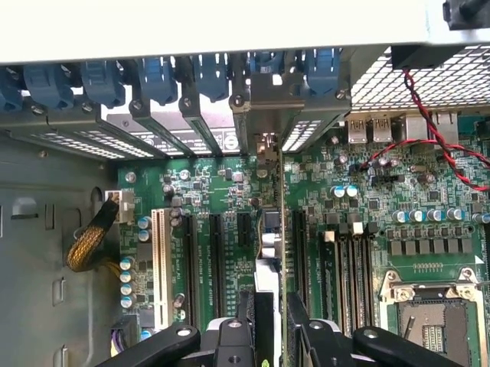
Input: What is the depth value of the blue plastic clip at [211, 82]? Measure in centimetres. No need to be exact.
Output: Approx. 11 centimetres.
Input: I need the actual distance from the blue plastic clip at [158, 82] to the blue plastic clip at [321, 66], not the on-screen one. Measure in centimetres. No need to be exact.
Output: Approx. 6 centimetres.
